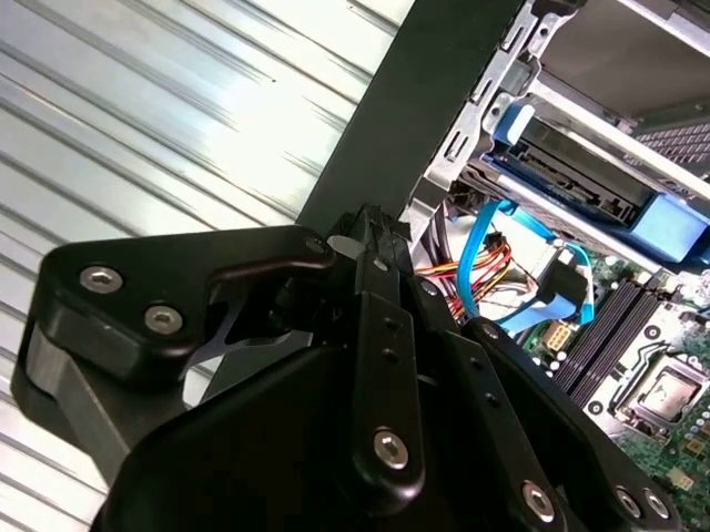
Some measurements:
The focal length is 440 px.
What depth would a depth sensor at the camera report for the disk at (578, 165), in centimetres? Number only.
19.1

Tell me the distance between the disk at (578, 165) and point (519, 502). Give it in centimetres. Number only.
16.7

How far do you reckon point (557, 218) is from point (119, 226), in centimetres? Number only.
33.0

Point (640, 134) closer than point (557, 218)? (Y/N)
N

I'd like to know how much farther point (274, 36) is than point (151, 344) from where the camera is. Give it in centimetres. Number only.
26.5

